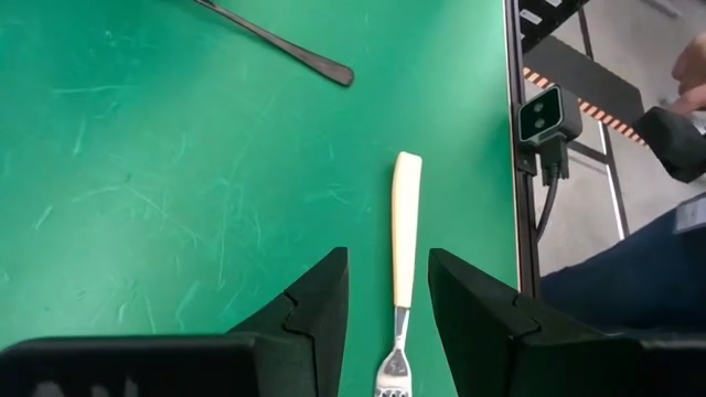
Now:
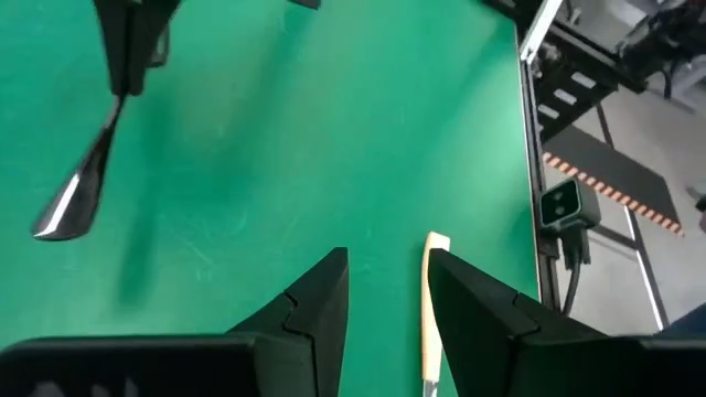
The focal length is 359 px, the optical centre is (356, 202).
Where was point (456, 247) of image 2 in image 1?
[428, 167]
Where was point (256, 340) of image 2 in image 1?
on the gripper
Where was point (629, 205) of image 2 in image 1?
[603, 120]
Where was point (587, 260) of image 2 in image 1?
[565, 175]
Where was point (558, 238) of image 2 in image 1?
[537, 154]
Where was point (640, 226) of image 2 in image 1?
[611, 140]
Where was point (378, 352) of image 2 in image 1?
hidden
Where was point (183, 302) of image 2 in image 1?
[120, 246]
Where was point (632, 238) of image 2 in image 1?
[603, 152]
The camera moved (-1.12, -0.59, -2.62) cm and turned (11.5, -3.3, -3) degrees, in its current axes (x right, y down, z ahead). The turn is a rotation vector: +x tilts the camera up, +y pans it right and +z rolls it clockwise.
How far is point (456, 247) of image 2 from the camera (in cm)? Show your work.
Same point in image 1: (428, 167)
Lens distortion: small
Without the rotation = (428, 167) rotated by (-11.5, 3.3, 3) degrees = (450, 244)
Parallax in x = 450 - 456 = -6 px, too small to triangulate
Depth ~ 30.2 cm
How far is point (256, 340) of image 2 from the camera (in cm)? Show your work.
Same point in image 1: it moves with the camera, so can't triangulate
Depth ~ 3.6 cm
